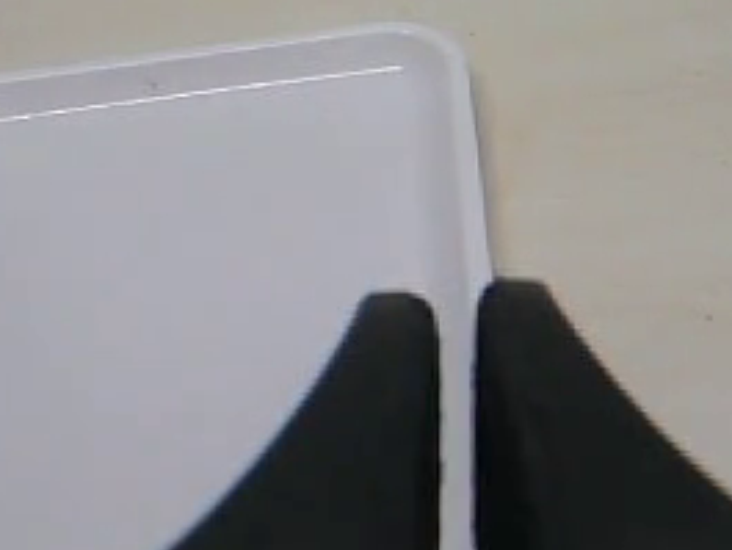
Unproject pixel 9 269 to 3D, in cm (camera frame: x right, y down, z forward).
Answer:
(-10.6, -0.2, 41.3)

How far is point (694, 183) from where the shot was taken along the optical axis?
38.5 cm

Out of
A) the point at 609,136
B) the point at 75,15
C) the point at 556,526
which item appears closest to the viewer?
the point at 556,526

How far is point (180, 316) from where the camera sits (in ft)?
1.269

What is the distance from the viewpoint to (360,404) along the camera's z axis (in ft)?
0.310

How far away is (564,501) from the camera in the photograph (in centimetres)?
8.1

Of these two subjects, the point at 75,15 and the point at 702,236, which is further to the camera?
the point at 75,15

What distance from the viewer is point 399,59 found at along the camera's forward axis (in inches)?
17.90

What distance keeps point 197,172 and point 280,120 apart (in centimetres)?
3.4

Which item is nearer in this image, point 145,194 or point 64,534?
point 64,534

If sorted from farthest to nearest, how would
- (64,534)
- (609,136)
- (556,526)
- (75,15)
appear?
(75,15) > (609,136) > (64,534) > (556,526)

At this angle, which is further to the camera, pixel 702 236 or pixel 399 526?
pixel 702 236

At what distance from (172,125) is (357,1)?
0.280ft

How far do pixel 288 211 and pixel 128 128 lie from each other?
7.7 cm

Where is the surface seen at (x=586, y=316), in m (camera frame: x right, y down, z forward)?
(0.057, 0.011, 0.356)

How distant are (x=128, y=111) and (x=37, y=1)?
0.095 m

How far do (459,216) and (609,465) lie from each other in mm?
298

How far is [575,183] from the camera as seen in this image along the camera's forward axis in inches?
15.44

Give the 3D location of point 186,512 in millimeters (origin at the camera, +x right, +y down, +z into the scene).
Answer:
(-43, 56, 339)

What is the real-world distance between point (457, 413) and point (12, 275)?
0.491ft

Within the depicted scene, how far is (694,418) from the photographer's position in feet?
1.074

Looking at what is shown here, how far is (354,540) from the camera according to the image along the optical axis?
0.254 ft

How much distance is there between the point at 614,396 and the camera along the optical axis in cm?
9.5
